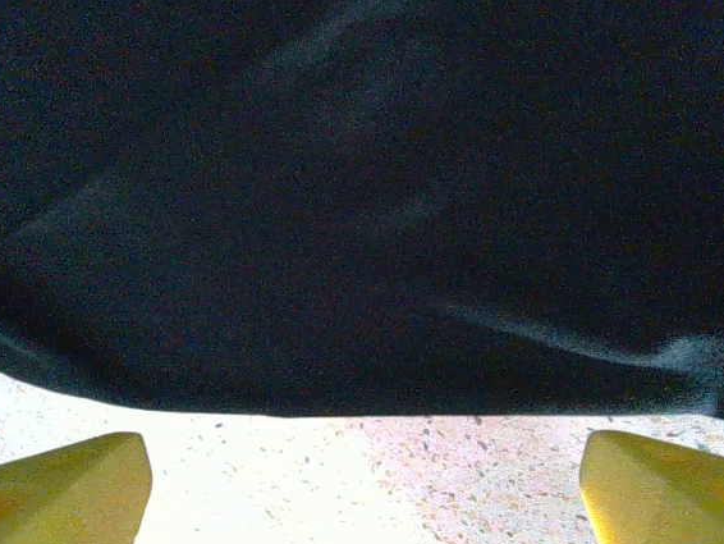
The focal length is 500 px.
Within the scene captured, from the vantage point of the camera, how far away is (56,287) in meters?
0.246

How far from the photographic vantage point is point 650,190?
12.2 centimetres

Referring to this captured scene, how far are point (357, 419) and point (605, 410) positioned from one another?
0.294ft

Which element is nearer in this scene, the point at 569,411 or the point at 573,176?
the point at 573,176

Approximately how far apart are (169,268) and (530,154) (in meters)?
0.147

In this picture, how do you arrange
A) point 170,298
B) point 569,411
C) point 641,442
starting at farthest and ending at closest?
1. point 170,298
2. point 569,411
3. point 641,442

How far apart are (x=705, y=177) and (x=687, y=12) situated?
37 mm

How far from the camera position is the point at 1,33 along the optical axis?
0.202 m

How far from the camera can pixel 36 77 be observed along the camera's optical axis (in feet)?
0.662

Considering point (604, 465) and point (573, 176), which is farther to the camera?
point (573, 176)

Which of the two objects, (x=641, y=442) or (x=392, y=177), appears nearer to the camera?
(x=641, y=442)

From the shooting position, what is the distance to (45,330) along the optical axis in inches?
10.40

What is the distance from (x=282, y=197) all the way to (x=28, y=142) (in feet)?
0.442

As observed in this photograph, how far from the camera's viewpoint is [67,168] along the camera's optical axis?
0.213 metres

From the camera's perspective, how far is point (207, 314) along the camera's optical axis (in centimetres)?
20.6

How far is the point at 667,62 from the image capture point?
0.368 ft

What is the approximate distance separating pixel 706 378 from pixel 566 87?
83mm

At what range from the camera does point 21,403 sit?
12.47 inches

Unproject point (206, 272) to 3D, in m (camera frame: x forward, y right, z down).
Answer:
(0.197, -0.061, 0.000)

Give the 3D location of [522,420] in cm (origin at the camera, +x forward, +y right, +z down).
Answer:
(16.4, 5.2, 4.9)

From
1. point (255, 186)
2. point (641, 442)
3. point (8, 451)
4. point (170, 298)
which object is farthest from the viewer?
point (8, 451)

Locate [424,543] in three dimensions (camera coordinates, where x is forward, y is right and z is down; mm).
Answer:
(202, 25, 110)
